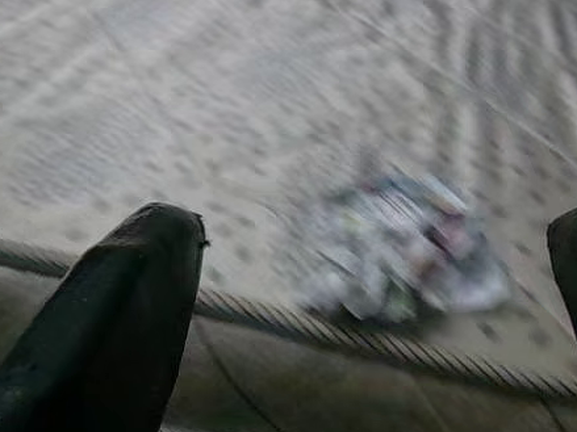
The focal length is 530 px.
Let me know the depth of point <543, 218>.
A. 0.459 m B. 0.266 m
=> B
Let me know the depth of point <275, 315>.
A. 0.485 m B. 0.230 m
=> B
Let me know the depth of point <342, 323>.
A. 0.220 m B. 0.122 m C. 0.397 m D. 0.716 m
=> A
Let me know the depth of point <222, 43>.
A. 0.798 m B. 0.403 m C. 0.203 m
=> B
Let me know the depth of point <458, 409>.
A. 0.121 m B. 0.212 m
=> B
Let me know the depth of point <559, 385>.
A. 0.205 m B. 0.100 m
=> A
